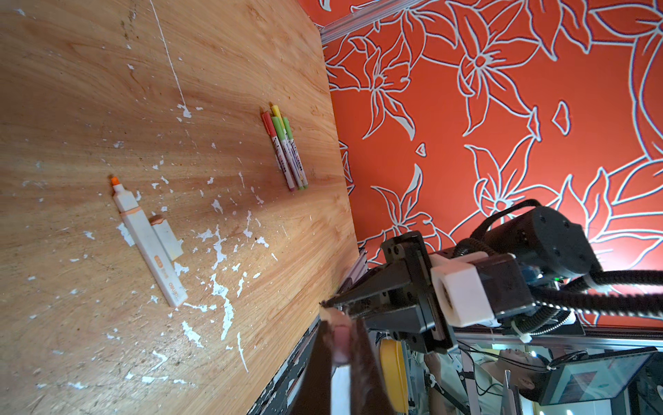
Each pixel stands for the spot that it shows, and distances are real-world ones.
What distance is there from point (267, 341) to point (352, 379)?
0.310 meters

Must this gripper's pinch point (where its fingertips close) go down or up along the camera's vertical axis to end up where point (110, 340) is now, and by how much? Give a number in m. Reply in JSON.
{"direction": "down", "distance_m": 0.051}

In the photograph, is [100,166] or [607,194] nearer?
[100,166]

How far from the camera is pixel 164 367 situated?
212 millimetres

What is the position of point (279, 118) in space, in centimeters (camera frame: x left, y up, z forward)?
(10.6, 14.1, 43.3)

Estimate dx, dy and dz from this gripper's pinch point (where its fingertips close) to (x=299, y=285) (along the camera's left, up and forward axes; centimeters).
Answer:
(6.8, -9.7, 33.8)

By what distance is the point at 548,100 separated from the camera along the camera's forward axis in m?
0.641

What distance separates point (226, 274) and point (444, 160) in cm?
69.9

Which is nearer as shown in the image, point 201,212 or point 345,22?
point 201,212

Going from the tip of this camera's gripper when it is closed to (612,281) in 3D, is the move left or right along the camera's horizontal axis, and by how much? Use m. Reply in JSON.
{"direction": "right", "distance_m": 0.223}

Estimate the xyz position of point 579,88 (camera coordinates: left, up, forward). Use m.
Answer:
(-0.645, 0.276, 0.615)

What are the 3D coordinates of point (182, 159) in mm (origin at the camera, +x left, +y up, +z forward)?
(170, 41, 257)

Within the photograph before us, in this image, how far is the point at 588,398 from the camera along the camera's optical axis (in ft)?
2.237

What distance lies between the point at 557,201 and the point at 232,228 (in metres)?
0.842

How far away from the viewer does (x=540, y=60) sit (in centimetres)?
63.8

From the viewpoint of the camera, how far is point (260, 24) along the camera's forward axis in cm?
44.3

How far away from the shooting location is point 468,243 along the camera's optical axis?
24.6cm

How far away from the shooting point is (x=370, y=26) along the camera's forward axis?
2.561 feet

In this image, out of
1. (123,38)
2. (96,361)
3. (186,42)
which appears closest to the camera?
(96,361)

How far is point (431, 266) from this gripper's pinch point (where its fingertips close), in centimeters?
15.3

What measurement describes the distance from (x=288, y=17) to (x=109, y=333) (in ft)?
2.067

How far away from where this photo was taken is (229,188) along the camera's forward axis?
0.312 m

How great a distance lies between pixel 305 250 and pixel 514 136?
2.203 ft

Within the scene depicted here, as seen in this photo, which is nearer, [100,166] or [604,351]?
[100,166]

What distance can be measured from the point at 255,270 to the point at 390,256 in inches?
7.79

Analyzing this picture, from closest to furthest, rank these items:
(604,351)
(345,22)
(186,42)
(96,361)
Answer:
1. (96,361)
2. (186,42)
3. (604,351)
4. (345,22)

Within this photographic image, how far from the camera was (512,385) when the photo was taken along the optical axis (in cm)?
57.8
